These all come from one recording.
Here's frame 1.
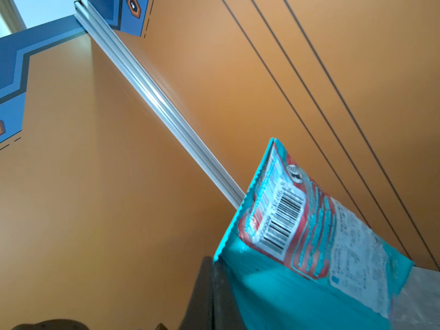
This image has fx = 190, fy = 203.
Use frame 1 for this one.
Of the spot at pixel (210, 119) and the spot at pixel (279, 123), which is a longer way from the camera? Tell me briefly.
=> the spot at pixel (210, 119)
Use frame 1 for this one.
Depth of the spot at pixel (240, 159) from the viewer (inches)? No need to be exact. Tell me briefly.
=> The spot at pixel (240, 159) sits about 21 inches away.
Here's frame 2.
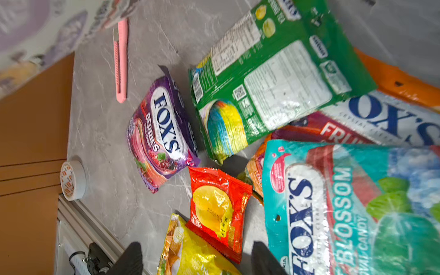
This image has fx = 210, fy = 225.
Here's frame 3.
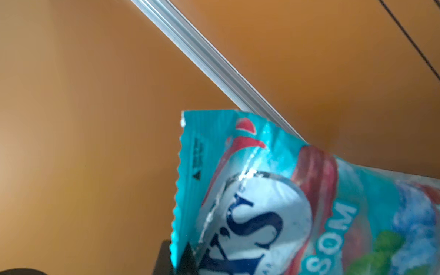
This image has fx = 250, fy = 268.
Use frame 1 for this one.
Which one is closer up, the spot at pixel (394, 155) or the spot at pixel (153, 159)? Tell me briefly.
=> That would be the spot at pixel (394, 155).
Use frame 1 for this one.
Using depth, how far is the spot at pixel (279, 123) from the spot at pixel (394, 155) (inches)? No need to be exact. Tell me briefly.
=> About 7 inches, straight-line.
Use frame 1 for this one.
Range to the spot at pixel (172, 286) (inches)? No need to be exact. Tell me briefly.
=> Around 21 inches.
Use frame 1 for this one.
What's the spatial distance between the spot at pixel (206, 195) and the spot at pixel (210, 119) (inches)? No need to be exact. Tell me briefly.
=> The distance is about 10 inches.
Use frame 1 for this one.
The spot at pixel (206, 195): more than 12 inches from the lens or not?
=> yes
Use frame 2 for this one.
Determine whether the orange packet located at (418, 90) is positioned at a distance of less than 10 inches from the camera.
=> yes
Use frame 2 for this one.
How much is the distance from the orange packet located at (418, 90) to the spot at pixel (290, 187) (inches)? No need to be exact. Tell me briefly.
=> roughly 4 inches
